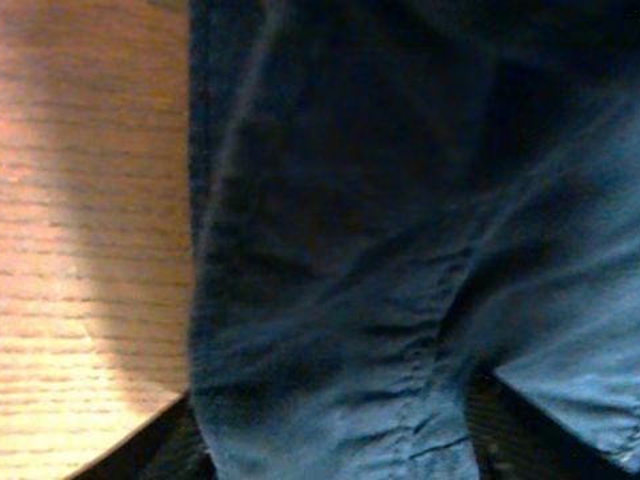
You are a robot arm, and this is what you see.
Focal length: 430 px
What's the depth of pixel (523, 120) in this frame? Round it. -> 7 cm
Find the distance between pixel (76, 240) and the camera. Round it. -> 8 cm
Tell me the distance from the viewpoint to pixel (286, 242). Round it. -> 8 cm
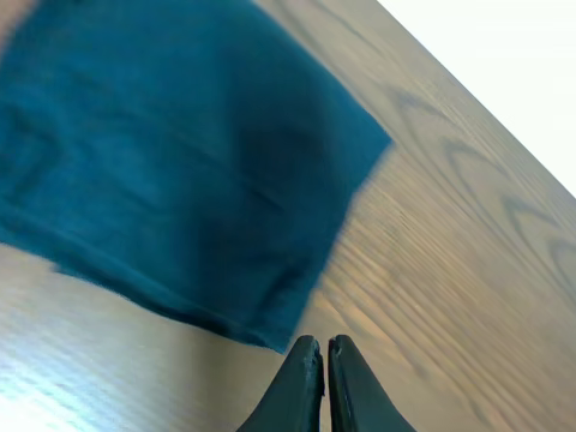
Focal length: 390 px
What's the depth of pixel (546, 235) in this frame? Round it. -> 49 cm
Find the distance between pixel (79, 35) and the camera. Round it. -> 28 cm
Tell me the distance from the viewpoint to pixel (520, 297). Round it. -> 45 cm
